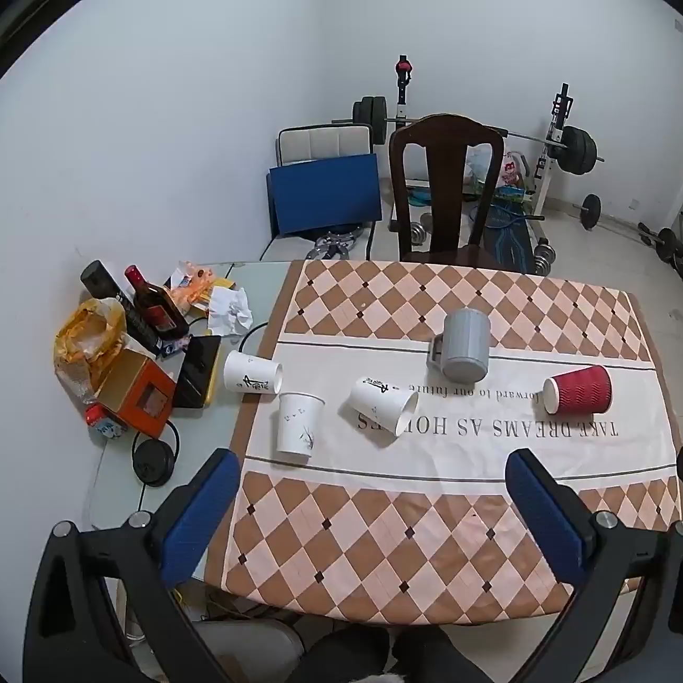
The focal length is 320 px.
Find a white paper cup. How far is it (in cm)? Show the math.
Location: (387, 404)
Endpoints: (371, 419), (393, 386)
Size in the image = √((393 - 371)² + (419 - 386)²) = 40 px
True size ≈ 5.9 cm
Distance from the camera = focal length · true size / size in the image = 320 · 5.9 / 40 = 47.2 cm
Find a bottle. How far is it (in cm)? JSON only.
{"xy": [153, 302], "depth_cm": 52.6}
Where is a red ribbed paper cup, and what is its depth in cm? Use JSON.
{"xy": [582, 392], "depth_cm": 44.0}
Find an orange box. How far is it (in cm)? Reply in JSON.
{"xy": [136, 390], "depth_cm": 42.7}
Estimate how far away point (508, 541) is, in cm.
38.7
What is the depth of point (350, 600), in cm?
35.3
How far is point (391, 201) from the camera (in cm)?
215.2
